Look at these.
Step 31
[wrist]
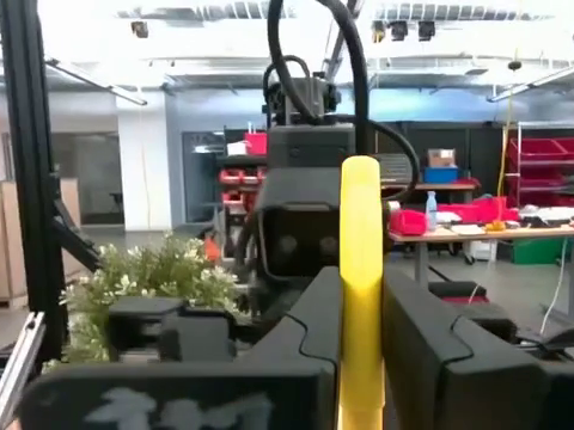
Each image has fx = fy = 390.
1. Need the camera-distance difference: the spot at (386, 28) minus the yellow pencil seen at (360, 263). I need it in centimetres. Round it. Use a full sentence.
Taking the yellow pencil seen at (360, 263) as the reference, the spot at (386, 28) is farther away by 422 cm.
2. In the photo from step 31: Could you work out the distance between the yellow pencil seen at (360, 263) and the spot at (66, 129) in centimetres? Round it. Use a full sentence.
In the real scene, the yellow pencil seen at (360, 263) and the spot at (66, 129) are separated by 594 cm, point to point.
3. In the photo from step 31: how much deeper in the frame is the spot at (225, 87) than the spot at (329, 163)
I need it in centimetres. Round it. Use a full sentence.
Along the optical axis, the spot at (225, 87) lies beyond the spot at (329, 163) by 498 cm.
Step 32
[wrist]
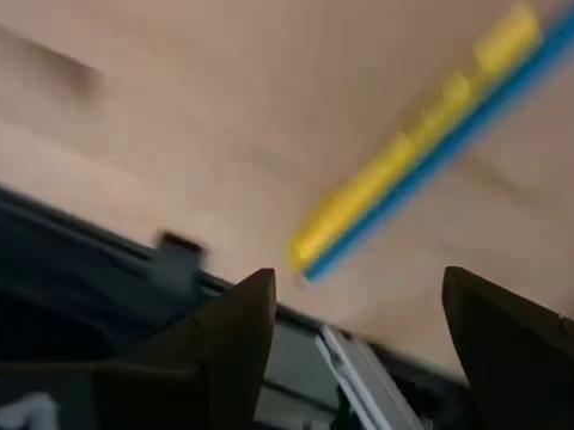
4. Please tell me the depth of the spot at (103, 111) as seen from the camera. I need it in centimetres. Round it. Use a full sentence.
In this image, the depth of the spot at (103, 111) is roughly 18 cm.
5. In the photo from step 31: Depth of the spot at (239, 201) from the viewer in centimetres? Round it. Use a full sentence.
Relative to the camera, the spot at (239, 201) sits at a depth of 248 cm.
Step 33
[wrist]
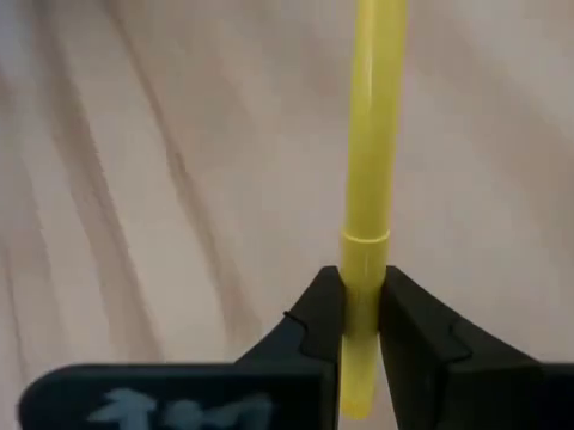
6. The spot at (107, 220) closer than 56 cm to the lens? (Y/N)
Y
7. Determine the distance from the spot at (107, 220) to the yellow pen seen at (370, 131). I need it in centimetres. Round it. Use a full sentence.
The straight-line distance between the spot at (107, 220) and the yellow pen seen at (370, 131) is 20 cm.
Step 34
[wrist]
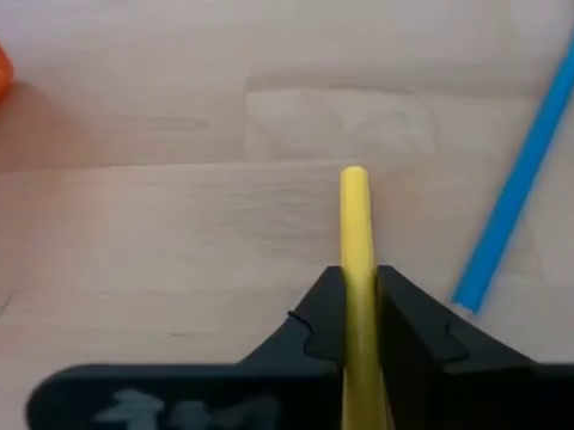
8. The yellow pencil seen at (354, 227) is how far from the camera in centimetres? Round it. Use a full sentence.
The camera is separated from the yellow pencil seen at (354, 227) by 11 cm.
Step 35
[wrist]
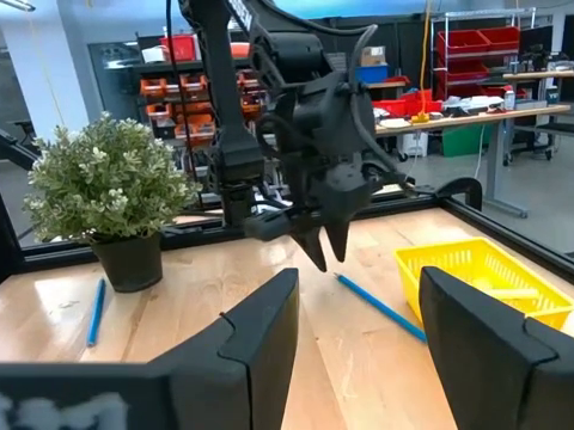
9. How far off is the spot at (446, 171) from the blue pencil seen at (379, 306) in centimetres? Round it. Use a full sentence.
The straight-line distance between the blue pencil seen at (379, 306) and the spot at (446, 171) is 382 cm.
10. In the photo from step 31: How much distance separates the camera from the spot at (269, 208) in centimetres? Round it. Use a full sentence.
The distance from the camera to the spot at (269, 208) is 18 cm.
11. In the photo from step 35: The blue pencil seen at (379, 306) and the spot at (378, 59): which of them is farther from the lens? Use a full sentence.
Between the blue pencil seen at (379, 306) and the spot at (378, 59), the one lying at greater depth is the spot at (378, 59).
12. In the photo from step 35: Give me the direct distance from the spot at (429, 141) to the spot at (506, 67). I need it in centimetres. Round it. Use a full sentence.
Measured point to point, the spot at (429, 141) and the spot at (506, 67) are 120 cm apart.
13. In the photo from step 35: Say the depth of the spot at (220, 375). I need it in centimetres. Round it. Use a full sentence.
The photo places the spot at (220, 375) at a depth of 5 cm.
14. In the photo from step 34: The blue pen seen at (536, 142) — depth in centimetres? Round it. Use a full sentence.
The blue pen seen at (536, 142) sits 12 cm from the camera.
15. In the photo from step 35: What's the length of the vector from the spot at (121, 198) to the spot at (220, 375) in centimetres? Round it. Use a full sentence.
The actual distance between the spot at (121, 198) and the spot at (220, 375) is close to 43 cm.
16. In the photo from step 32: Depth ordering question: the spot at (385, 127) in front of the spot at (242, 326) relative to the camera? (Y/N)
N
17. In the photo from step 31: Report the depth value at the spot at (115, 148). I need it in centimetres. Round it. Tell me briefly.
The spot at (115, 148) is at a depth of 517 cm.
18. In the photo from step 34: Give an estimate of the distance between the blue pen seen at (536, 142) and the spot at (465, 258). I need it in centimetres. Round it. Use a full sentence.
Between the blue pen seen at (536, 142) and the spot at (465, 258), the distance is 5 cm.
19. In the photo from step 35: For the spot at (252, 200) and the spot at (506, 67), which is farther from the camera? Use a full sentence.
Between the spot at (252, 200) and the spot at (506, 67), the more distant from the lens is the spot at (506, 67).
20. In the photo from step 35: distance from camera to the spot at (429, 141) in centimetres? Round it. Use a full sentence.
In camera coordinates, the spot at (429, 141) has a depth of 481 cm.
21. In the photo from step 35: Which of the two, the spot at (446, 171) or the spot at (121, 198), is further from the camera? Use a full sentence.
Between the spot at (446, 171) and the spot at (121, 198), the object deeper in the scene is the spot at (446, 171).
